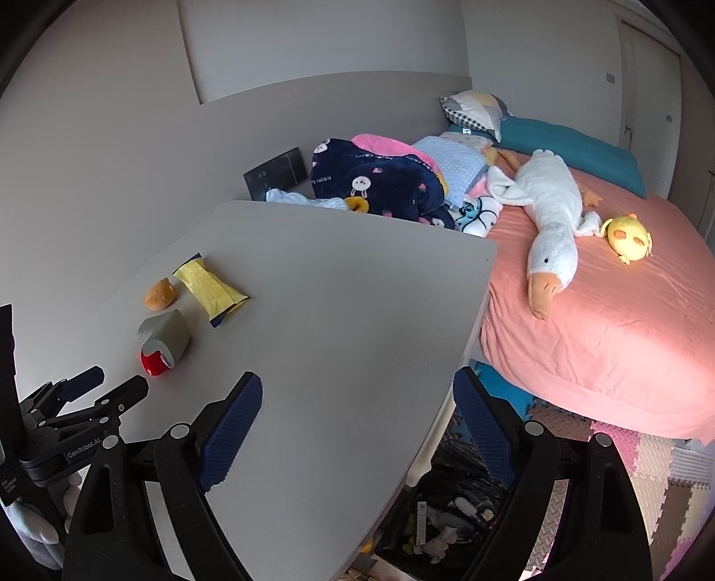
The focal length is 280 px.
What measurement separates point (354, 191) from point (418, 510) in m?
0.832

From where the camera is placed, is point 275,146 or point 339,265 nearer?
point 339,265

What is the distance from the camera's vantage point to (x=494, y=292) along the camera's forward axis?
636mm

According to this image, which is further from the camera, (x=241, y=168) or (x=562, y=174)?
(x=562, y=174)

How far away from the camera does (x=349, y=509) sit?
127 millimetres

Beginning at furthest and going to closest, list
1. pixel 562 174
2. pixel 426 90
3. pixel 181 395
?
pixel 426 90, pixel 562 174, pixel 181 395

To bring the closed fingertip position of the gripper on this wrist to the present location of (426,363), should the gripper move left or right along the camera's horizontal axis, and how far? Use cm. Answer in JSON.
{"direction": "right", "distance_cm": 4.9}

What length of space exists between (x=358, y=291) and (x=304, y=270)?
69 millimetres

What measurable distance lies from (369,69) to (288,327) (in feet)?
3.101

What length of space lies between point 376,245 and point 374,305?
8.9cm

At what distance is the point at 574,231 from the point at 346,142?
29.37 inches

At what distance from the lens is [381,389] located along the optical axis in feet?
0.596

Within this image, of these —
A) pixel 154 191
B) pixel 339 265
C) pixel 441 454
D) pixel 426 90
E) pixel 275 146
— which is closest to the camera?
pixel 339 265

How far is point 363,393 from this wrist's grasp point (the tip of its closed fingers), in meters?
0.059

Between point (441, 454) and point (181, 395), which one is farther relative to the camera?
point (441, 454)

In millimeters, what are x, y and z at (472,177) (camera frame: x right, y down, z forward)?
(364, -392, 756)

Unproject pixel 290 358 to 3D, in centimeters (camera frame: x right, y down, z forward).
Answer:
(-5.3, 4.6, 21.0)

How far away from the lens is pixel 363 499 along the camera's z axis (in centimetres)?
13.1

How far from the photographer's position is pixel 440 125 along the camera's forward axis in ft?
4.443

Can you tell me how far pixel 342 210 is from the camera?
36.6 centimetres

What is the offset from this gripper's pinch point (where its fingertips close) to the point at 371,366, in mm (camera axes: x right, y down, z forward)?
(9, 11, 67)

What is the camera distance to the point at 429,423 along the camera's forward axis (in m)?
0.160

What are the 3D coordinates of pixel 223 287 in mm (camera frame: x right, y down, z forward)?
(-136, -13, 257)

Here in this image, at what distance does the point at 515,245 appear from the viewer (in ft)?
2.202

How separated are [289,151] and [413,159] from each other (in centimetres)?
28.7

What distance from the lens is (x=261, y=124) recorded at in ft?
1.570

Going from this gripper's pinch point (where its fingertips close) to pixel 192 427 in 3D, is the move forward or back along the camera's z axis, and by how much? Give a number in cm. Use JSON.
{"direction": "back", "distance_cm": 5.8}
